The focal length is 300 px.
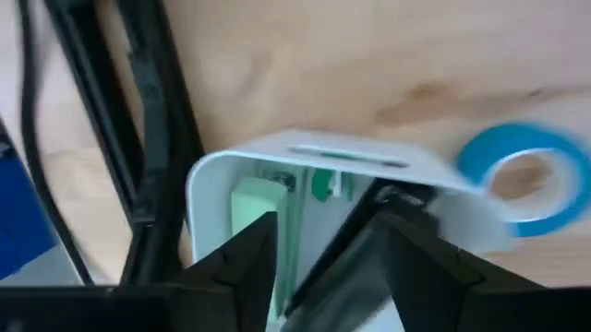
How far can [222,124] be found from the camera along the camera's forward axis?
0.232 meters

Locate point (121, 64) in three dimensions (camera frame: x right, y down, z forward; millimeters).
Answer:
(-131, -78, 221)

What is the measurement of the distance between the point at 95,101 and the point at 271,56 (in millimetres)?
136

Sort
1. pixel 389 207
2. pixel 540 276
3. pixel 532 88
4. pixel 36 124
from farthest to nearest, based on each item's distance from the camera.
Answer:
pixel 36 124, pixel 540 276, pixel 532 88, pixel 389 207

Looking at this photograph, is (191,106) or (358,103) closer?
(358,103)

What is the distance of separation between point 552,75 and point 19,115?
393 millimetres

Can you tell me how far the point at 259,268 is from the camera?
77 mm

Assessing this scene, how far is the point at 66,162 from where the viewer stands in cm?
27.1

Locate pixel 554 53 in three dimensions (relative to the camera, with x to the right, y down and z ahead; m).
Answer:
(0.138, -0.063, 0.159)

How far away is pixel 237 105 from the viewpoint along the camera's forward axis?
223 mm

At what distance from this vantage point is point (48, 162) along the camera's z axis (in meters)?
0.277

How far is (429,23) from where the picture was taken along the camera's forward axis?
17.0 centimetres

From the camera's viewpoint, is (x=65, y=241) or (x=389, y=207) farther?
(x=65, y=241)

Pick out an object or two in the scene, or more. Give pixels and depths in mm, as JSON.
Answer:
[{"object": "pale green stapler", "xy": [255, 207], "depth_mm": 181}]

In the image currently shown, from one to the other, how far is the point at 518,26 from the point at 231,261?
0.190 metres

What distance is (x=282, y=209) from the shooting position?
189 millimetres

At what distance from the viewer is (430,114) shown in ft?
0.615

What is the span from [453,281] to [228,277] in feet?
0.153
